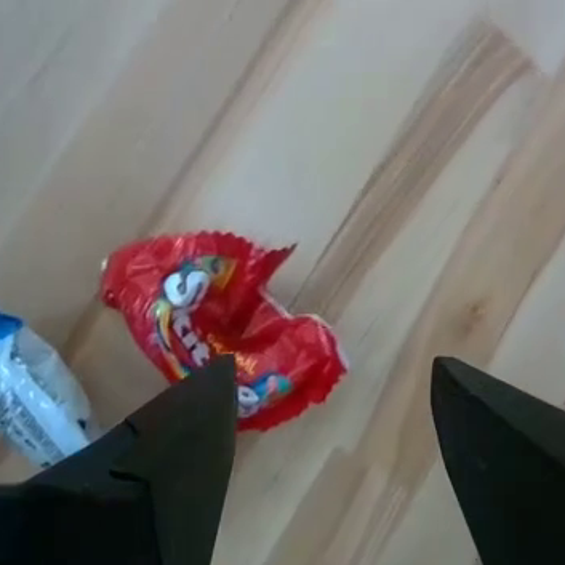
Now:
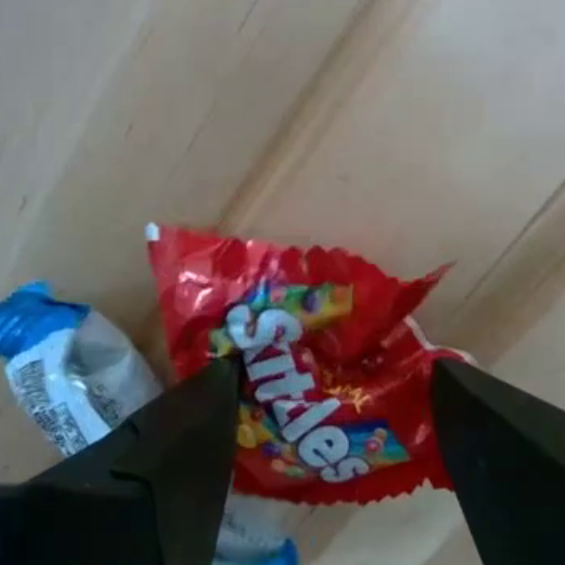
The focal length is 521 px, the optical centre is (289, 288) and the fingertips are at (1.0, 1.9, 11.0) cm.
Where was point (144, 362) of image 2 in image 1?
[63, 362]
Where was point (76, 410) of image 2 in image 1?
[21, 391]
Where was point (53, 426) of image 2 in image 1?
[0, 412]
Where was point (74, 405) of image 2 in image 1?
[20, 387]
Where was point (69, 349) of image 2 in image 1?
[11, 349]
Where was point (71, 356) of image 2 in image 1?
[13, 353]
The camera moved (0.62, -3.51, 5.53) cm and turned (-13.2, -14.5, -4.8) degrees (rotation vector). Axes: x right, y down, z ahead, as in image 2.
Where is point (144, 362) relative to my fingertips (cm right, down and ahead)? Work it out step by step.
Same point in image 1: (63, 362)
Lens distortion: small
With the camera's turn undone = (63, 362) rotated by (13.2, 14.5, 4.8) degrees = (208, 227)
Shift in y = 227 - 362 = -135 px
Pixels from centre = 227 - 288 = -61 px
Depth = (focal length * move down - pixels from centre * move ahead) / shift = (521 * (-3.51) - (-61) * 5.53) / (-135) = (-1828.71 - (-337.33)) / (-135) = -1491.38 / (-135) = 11.0 cm
Right of the camera = (x - centre x) * depth / focal length = (144 - 289) * 11.0 / 521 = -3.1 cm
Down from the camera = (y - centre y) * depth / focal length = (362 - 288) * 11.0 / 521 = 1.6 cm
From the fingertips = (right, down, depth) - fingertips = (-3.1, 1.6, 11.0) - (1.0, 1.9, 11.0) = (-4.1, -0.3, 0.0) cm
Would the fingertips close on that exact spot? maybe
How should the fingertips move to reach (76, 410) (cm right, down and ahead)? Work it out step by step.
Same point in image 1: (21, 391)
Lens distortion: small
With the camera's turn undone = (21, 391) rotated by (13.2, 14.5, 4.8) degrees = (172, 250)
Shift in y = 250 - 410 = -160 px
Pixels from centre = 250 - 288 = -38 px
Depth = (focal length * move down - pixels from centre * move ahead) / shift = (521 * (-3.51) - (-38) * 5.53) / (-160) = (-1828.71 - (-210.14)) / (-160) = -1618.57 / (-160) = 10.1 cm
Right of the camera = (x - centre x) * depth / focal length = (76 - 289) * 10.1 / 521 = -4.1 cm
Down from the camera = (y - centre y) * depth / focal length = (410 - 288) * 10.1 / 521 = 2.4 cm
From the fingertips = (right, down, depth) - fingertips = (-4.1, 2.4, 10.1) - (1.0, 1.9, 11.0) = (-5.1, 0.5, -0.9) cm
Would the fingertips close on that exact spot? no
